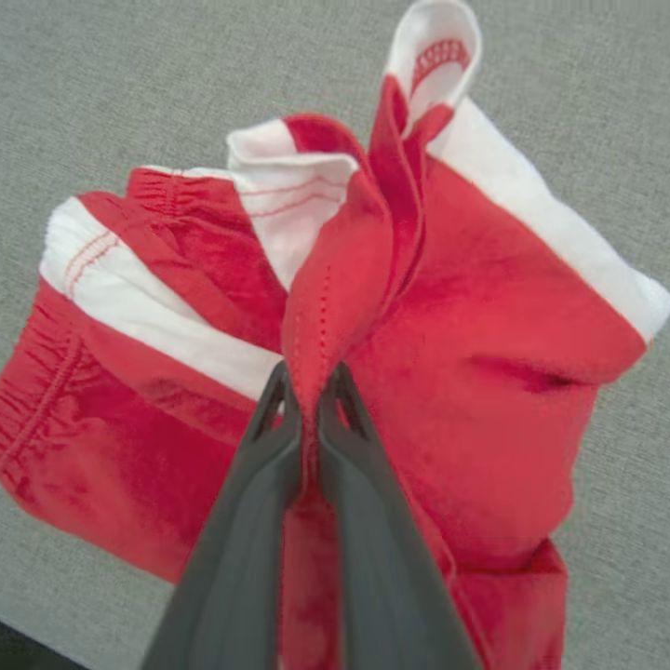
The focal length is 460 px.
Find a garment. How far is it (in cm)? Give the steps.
Pixel: (109, 412)
Opposite edges: (58, 208), (601, 384)
Size in the image = √((601 − 58)² + (384 − 208)²) = 571 px
Real size ≈ 17.3 cm
Depth = focal length × real size / size in the image = 460 × 17.3 / 571 = 13.9 cm
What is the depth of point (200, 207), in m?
0.167
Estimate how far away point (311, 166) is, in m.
0.111
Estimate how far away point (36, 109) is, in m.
0.204
